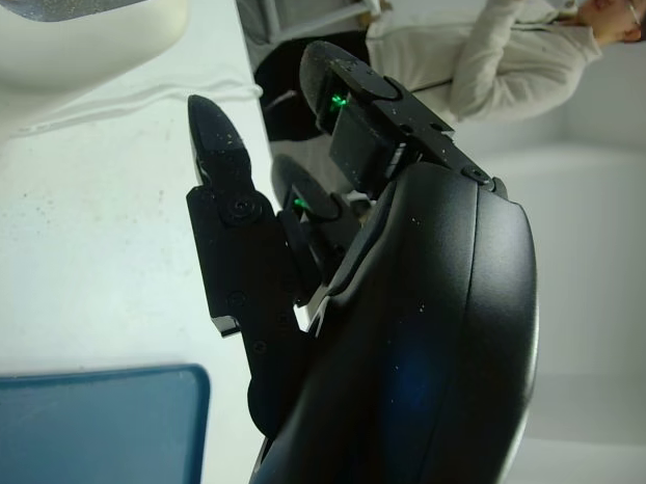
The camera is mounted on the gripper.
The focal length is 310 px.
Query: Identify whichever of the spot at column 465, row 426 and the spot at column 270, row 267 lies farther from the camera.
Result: the spot at column 270, row 267
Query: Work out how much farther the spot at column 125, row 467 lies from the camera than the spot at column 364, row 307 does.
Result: 19.4 centimeters
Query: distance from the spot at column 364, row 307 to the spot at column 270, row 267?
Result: 2.8 centimeters
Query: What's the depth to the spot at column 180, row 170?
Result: 33.5 centimeters
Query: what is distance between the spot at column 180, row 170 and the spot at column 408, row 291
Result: 33.4 centimeters
